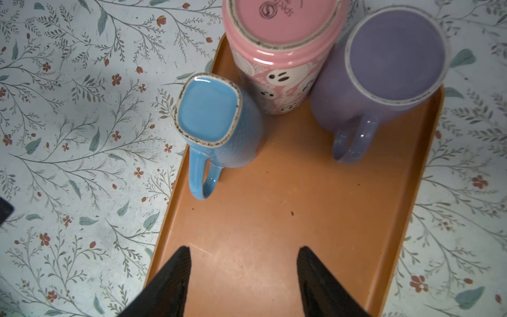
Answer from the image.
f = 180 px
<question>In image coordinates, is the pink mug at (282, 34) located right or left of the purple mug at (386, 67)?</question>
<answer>Left</answer>
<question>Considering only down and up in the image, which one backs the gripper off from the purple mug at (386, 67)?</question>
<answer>Down</answer>
